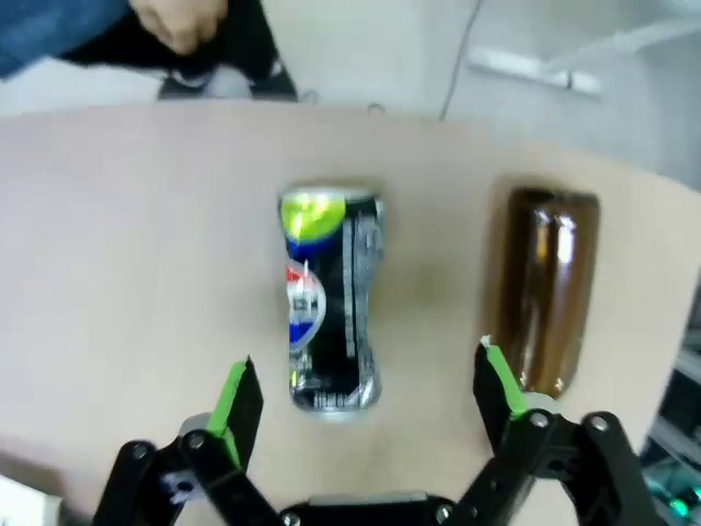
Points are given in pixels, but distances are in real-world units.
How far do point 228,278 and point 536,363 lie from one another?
0.181 m

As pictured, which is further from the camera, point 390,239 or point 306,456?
point 306,456

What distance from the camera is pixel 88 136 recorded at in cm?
19.9

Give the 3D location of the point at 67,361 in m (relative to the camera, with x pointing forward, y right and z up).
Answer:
(0.229, -0.201, -0.065)

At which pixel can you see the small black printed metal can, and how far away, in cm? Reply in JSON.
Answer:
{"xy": [330, 301], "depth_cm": 18.6}

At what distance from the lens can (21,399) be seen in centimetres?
23.3

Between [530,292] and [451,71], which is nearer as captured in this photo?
[530,292]

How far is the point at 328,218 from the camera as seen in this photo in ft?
0.563

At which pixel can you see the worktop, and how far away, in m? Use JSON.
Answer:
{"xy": [133, 241], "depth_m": 0.215}

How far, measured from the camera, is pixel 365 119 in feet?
0.689

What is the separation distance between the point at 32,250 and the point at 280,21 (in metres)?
0.968

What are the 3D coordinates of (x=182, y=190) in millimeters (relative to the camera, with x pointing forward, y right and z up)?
(212, -96, 45)

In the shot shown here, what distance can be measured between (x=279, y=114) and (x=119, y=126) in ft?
0.322

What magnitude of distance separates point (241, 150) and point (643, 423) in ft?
1.310

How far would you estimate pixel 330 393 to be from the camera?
19.2 cm

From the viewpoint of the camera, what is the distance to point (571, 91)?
1.020 meters

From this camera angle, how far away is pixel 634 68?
100.7cm

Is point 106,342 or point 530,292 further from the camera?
point 106,342

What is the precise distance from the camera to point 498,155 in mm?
219
